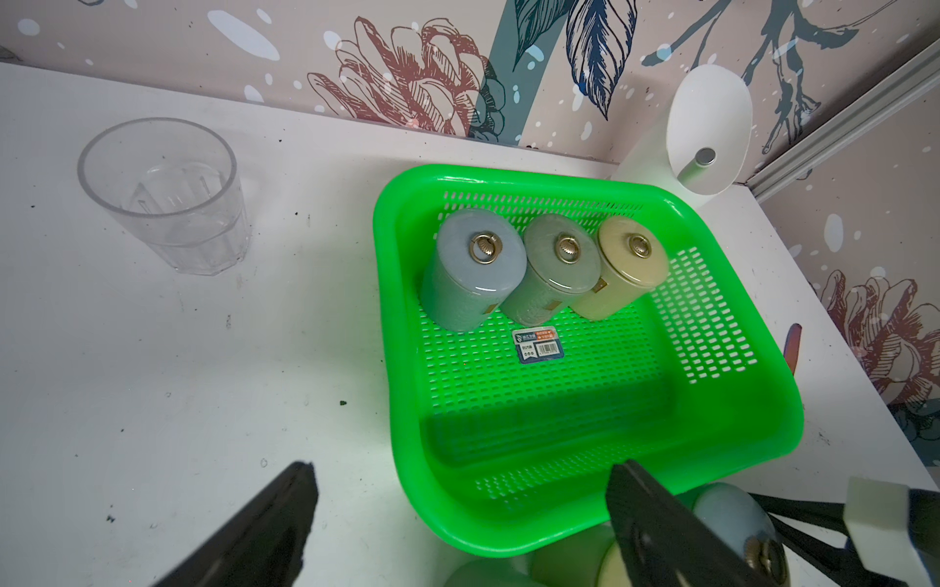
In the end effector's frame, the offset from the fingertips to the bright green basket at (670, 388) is 23.7 cm right, 18.0 cm down and 22.6 cm forward.
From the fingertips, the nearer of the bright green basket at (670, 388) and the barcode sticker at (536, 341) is the barcode sticker.
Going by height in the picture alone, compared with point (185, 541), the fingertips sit higher.
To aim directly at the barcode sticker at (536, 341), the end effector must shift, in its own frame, down.
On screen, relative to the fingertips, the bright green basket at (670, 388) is higher.
